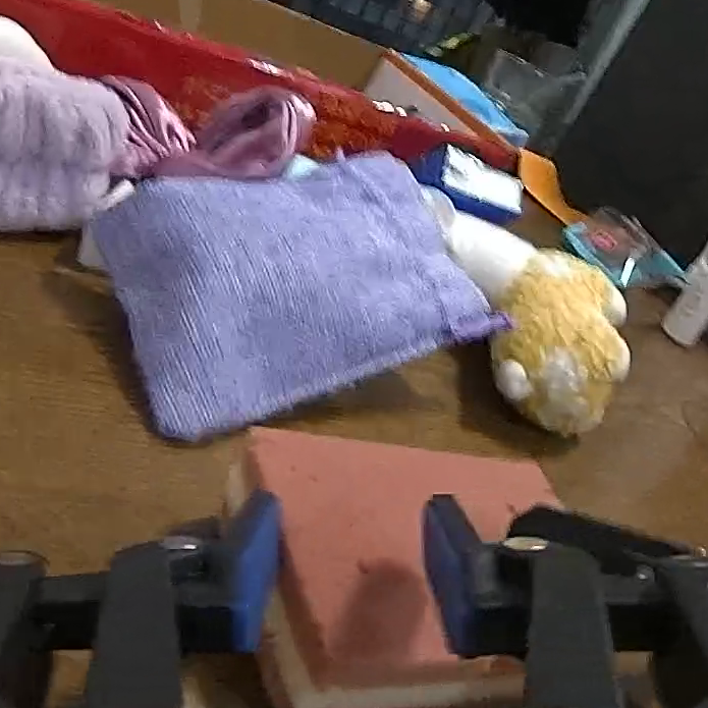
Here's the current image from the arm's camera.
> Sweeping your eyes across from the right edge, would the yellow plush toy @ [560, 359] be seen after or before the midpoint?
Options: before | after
before
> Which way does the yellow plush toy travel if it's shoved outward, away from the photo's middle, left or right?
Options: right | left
right
